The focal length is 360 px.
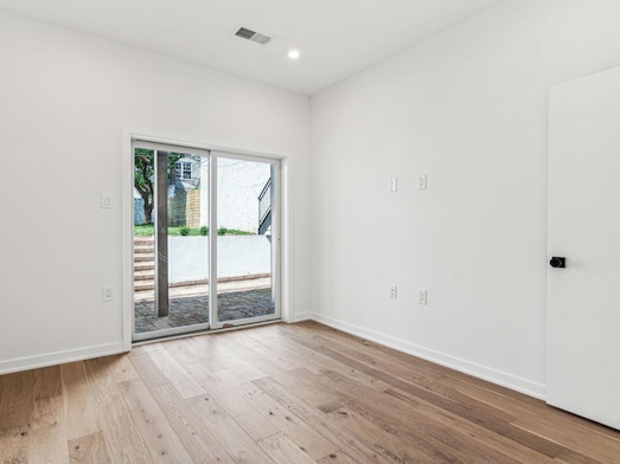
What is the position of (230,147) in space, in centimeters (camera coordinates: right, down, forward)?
(-84, -89, 371)

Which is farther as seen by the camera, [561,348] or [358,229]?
[358,229]

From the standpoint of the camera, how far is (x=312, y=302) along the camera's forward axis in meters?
4.35

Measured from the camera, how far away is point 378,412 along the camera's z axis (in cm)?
214

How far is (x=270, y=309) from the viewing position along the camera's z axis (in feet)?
13.9

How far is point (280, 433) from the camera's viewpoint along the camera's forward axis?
6.16 ft

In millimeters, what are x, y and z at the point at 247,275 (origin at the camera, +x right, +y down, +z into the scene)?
(-723, 492, 4024)

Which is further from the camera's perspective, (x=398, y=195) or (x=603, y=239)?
(x=398, y=195)

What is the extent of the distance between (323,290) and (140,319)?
1987mm

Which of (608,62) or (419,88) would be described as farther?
(419,88)

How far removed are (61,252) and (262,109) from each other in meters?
2.44

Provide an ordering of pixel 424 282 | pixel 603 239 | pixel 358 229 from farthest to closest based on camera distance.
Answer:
pixel 358 229 → pixel 424 282 → pixel 603 239

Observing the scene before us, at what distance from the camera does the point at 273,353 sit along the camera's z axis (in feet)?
10.2

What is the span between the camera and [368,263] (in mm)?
3647

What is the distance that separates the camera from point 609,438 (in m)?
1.97

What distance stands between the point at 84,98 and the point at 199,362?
238 centimetres

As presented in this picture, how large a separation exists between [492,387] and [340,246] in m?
1.91

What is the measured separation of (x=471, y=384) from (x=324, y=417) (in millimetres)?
1189

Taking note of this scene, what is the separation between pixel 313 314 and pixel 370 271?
3.54ft

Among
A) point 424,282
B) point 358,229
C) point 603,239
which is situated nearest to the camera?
point 603,239

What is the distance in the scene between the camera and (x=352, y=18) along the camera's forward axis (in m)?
2.83

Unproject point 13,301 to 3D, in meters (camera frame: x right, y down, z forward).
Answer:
(-2.25, 0.53, 2.56)

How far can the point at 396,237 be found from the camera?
3.37 meters
